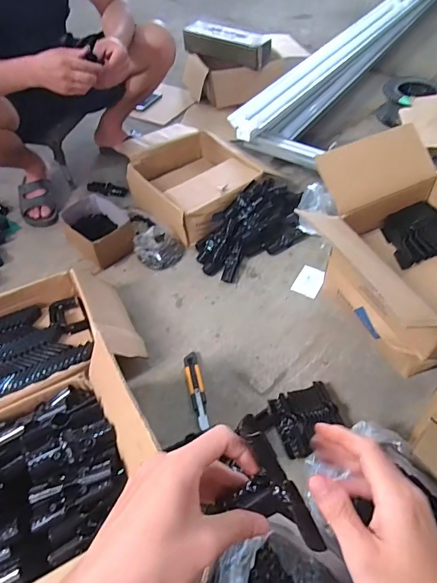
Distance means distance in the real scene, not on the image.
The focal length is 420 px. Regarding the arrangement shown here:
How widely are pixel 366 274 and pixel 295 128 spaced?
91.6 cm

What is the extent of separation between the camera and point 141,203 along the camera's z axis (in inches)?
50.48

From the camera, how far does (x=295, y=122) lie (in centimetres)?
140.8

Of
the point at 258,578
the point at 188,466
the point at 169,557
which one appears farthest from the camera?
the point at 258,578

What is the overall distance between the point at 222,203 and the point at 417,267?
1.726ft

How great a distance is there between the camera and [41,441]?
2.254ft

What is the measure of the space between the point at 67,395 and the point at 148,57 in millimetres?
984

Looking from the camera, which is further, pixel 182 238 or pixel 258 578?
pixel 182 238

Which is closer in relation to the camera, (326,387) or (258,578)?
(258,578)

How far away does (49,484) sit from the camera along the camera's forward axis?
639mm

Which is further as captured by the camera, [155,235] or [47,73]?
[155,235]

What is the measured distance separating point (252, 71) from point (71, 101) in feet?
2.29

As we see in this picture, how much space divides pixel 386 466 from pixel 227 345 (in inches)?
26.69

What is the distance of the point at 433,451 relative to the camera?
624 millimetres

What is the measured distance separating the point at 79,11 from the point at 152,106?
1.309ft

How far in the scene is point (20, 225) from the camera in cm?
131.2

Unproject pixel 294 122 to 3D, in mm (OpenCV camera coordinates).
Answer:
(256, -570, 1405)

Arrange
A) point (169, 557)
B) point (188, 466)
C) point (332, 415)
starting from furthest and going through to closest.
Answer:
1. point (332, 415)
2. point (188, 466)
3. point (169, 557)

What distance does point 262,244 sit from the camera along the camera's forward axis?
115.7cm

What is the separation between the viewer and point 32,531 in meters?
0.61

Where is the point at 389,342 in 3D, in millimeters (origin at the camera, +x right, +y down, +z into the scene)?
(347, 104, 847)

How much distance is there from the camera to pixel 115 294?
1055 mm

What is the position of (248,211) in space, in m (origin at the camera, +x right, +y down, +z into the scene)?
(0.082, -0.222, 1.156)
